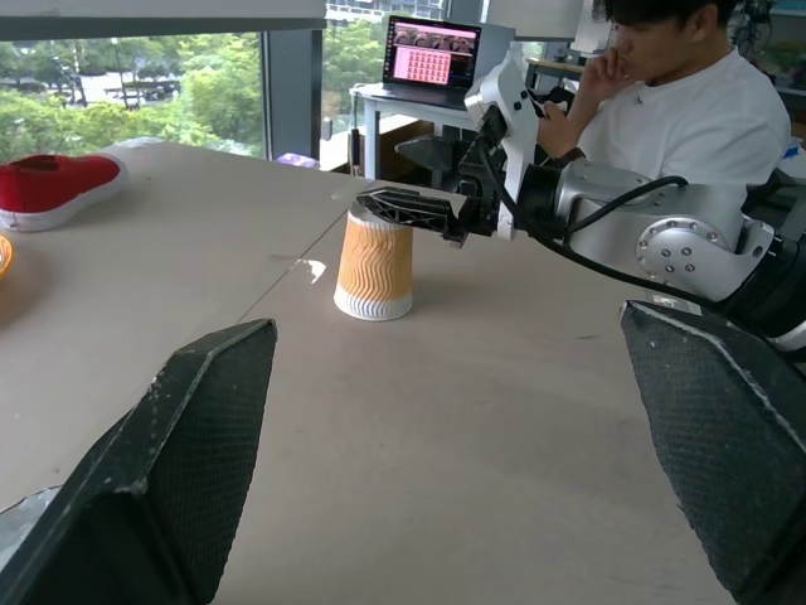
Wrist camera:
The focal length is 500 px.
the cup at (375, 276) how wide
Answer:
Looks like 2.3 inches.
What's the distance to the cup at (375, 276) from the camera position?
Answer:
Looks like 15.8 inches.
